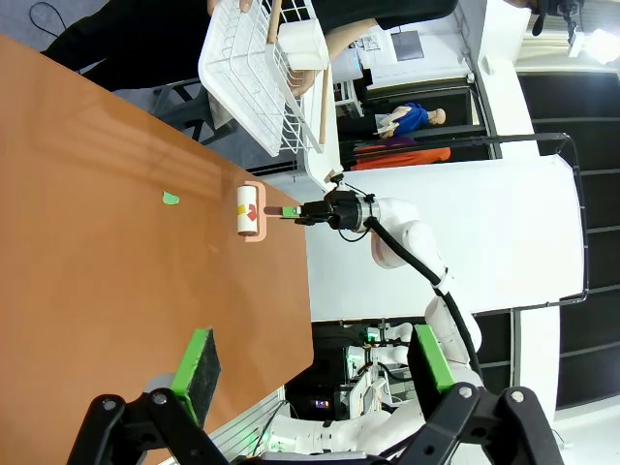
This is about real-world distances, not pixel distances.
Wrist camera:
As the crow flies, point (57,439) to point (65,384) is 0.074 metres.
As for point (79,365) and point (57,439), the farther away is point (79,365).
From the lens, point (65,384) is about 0.328 metres away.
